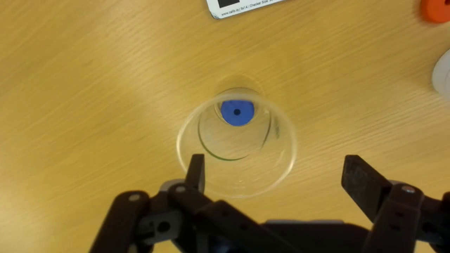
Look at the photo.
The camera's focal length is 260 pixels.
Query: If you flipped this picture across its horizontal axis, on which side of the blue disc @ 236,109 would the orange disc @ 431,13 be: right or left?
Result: Right
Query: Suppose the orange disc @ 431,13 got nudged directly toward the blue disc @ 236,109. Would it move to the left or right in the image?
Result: Left
